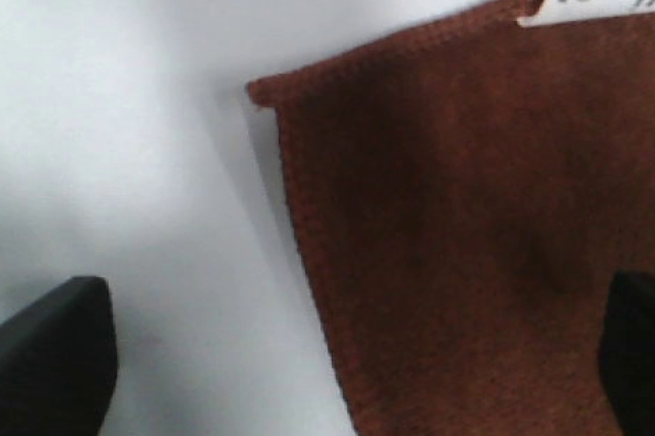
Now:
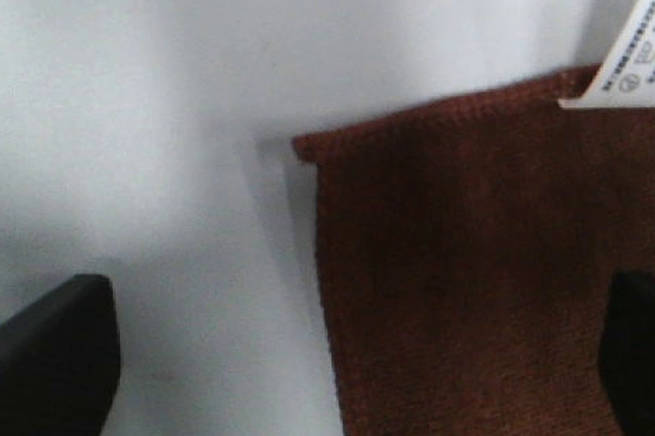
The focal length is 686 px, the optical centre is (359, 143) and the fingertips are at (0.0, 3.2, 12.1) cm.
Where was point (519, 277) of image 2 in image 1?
[497, 202]
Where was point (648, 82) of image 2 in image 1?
out of view
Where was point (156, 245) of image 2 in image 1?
[145, 232]
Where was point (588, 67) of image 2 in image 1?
out of view
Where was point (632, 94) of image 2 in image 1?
[589, 3]
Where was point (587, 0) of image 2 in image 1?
out of view
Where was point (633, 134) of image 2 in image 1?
[598, 46]
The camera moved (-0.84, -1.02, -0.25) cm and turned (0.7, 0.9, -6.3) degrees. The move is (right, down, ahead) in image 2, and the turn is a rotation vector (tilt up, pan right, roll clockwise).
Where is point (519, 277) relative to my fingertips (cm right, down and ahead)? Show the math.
In image 1: (497, 202)
Lens distortion: small
Without the rotation = (497, 202) rotated by (-0.7, -0.9, 6.3) degrees = (478, 224)
Disparity in y = 224 - 277 = -53 px
Pixels from centre = 224 - 143 = 81 px
Depth = (focal length * move down - pixels from centre * move ahead) / disparity = (686 * (-1.02) - 81 * (-0.25)) / (-53) = (-699.72 - (-20.25)) / (-53) = -679.47 / (-53) = 12.8 cm
Right of the camera = (x - centre x) * depth / focal length = (519 - 359) * 12.8 / 686 = 3.0 cm
Down from the camera = (y - centre y) * depth / focal length = (277 - 143) * 12.8 / 686 = 2.5 cm
Offset = (right, down, depth) - fingertips = (3.0, 2.5, 12.8) - (0.0, 3.2, 12.1) = (3.0, -0.7, 0.7) cm
Would closing now pinch that exact spot? maybe
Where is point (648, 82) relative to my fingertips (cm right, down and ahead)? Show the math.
In image 1: out of view, so can't triangulate
Depth by eye: about 12.9 cm
Right of the camera = (x - centre x) * depth / focal length = (648 - 359) * 12.9 / 686 = 5.4 cm
Down from the camera = (y - centre y) * depth / focal length = (82 - 143) * 12.9 / 686 = -1.1 cm
Offset = (right, down, depth) - fingertips = (5.4, -1.1, 12.9) - (0.0, 3.2, 12.1) = (5.4, -4.3, 0.8) cm
Would closing now pinch that exact spot? no
